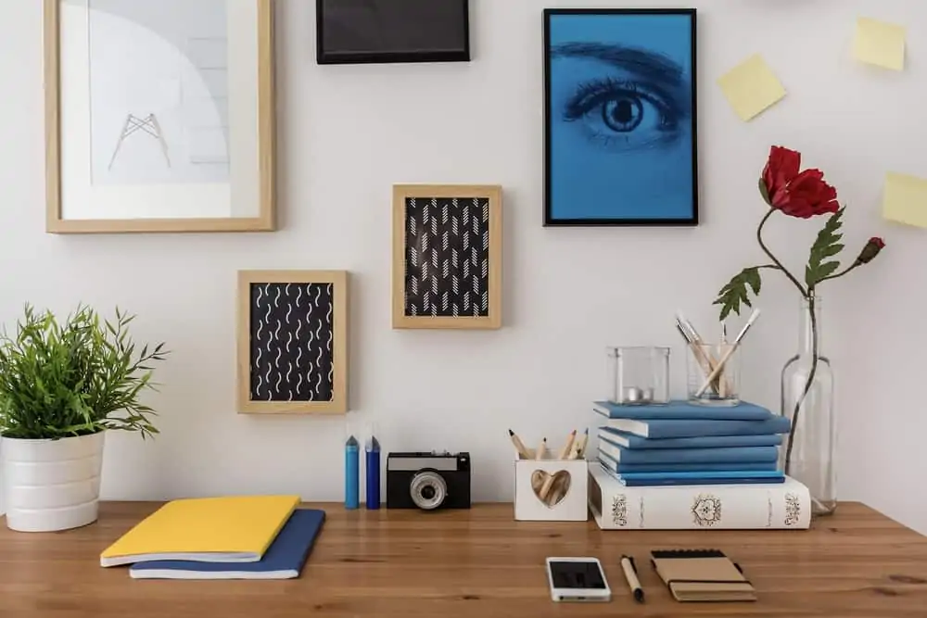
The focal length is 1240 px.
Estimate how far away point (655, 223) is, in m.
1.703
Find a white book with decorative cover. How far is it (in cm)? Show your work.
Pixel: (698, 505)
Endpoints: (589, 503), (809, 509)
Size in the image = sqrt((809 - 589)^2 + (509 - 503)^2) = 220 px
Actual size ≈ 27.6 cm
Depth = focal length * actual size / size in the image = 1240 * 27.6 / 220 = 155.6 cm
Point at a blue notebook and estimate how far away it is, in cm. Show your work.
Pixel: (264, 568)
Endpoints: (134, 577), (318, 535)
Size in the image = sqrt((318 - 134)^2 + (577 - 535)^2) = 189 px
Actual size ≈ 21.6 cm
Depth = focal length * actual size / size in the image = 1240 * 21.6 / 189 = 141.7 cm
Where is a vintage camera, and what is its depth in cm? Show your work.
Pixel: (428, 481)
Endpoints: (387, 481), (469, 480)
Size in the image = sqrt((469 - 387)^2 + (481 - 480)^2) = 82 px
Actual size ≈ 10.9 cm
Depth = focal length * actual size / size in the image = 1240 * 10.9 / 82 = 164.8 cm
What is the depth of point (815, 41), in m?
1.722
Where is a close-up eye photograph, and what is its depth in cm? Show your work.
Pixel: (620, 117)
Endpoints: (618, 9), (622, 222)
Size in the image = sqrt((622 - 618)^2 + (222 - 9)^2) = 213 px
Actual size ≈ 29.4 cm
Depth = focal length * actual size / size in the image = 1240 * 29.4 / 213 = 171.2 cm
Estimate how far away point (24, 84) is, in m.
1.735
